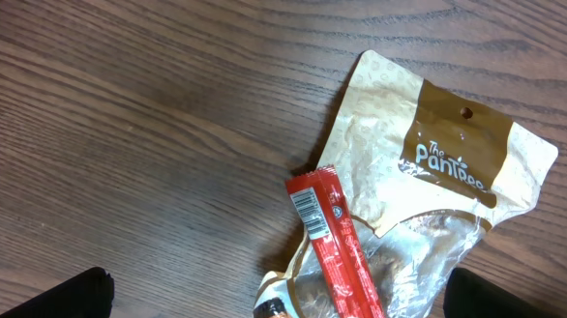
Give the lateral move that would center the gripper on the beige snack pouch. Answer in a sentence. It's 10.5 cm right.
how far ahead of the gripper tips is the red snack stick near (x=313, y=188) along its axis
Tell me briefly. Close to 10.6 cm.
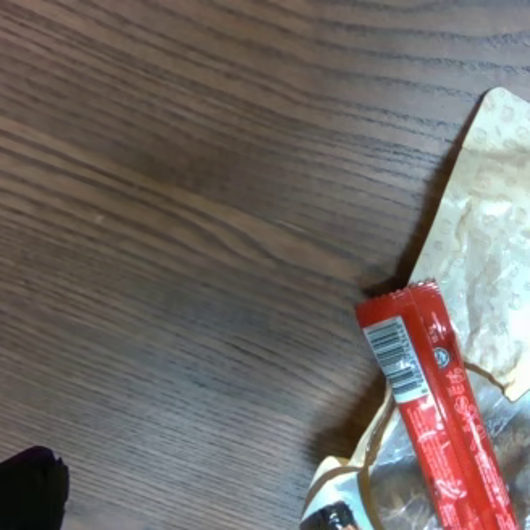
Give the lateral move that would center the gripper on the red snack stick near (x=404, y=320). Answer in a sentence. It's 2.8 cm right.
how far ahead of the gripper tips is the red snack stick along its axis
Tell me briefly. Close to 10.5 cm.
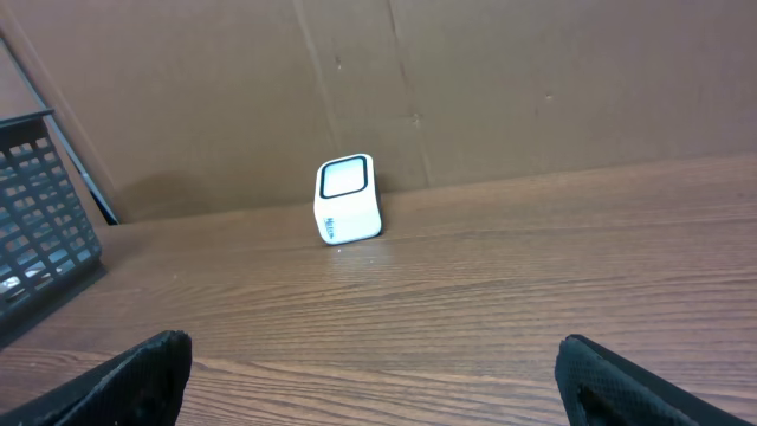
Give the lateral move that would center the gripper on the small white boxy scanner. Answer in a sentence. It's 4.0 cm left.
how far ahead of the gripper tips is the small white boxy scanner along its axis
Tell me briefly. Close to 42.0 cm.
